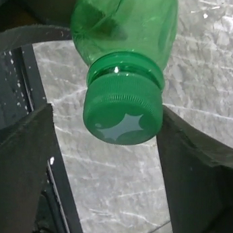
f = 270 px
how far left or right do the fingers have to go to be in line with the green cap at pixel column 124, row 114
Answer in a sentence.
I need to move sideways to line up with the green cap at pixel column 124, row 114, and the move is 1 cm to the right.
